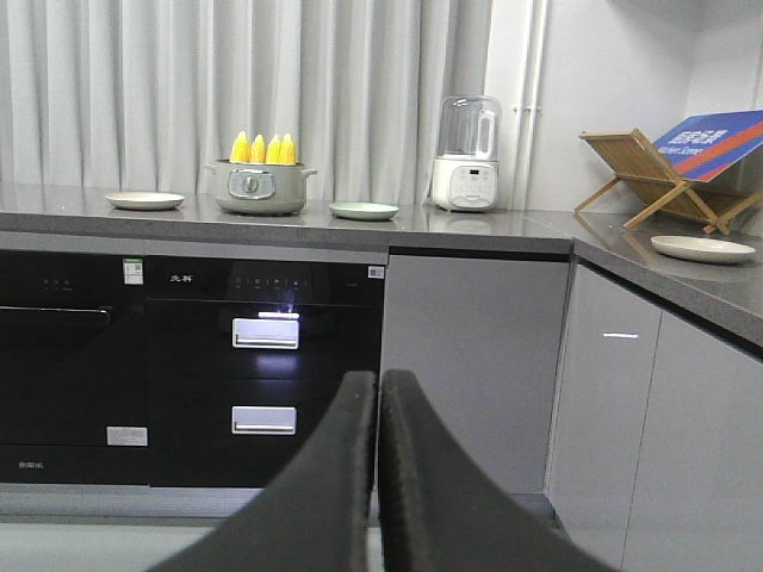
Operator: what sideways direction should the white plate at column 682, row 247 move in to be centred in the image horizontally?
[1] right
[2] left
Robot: 2
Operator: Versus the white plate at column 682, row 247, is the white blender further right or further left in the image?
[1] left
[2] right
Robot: 1
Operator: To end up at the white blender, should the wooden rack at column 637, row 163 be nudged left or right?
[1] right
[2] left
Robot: 2
